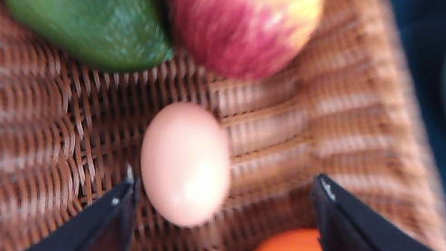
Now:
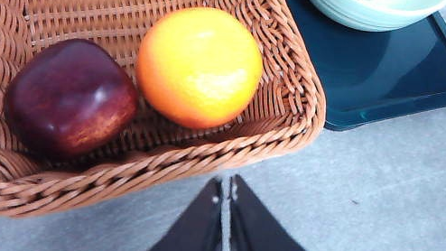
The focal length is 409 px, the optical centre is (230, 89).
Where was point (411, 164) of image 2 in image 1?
out of view
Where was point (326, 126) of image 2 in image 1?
out of view
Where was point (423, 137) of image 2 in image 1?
out of view
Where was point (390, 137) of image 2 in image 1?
out of view
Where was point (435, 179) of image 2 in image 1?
out of view
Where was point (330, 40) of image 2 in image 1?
out of view
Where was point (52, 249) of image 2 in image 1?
out of view
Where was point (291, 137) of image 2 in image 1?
out of view
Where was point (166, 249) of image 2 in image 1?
on the gripper
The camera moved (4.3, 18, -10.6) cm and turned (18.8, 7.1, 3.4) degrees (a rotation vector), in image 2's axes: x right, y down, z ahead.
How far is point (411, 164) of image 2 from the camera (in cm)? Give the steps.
In image 1: out of view, so can't triangulate
Estimated depth ≈ 31.7 cm
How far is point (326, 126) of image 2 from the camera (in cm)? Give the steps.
In image 1: out of view, so can't triangulate
Estimated depth ≈ 31.2 cm
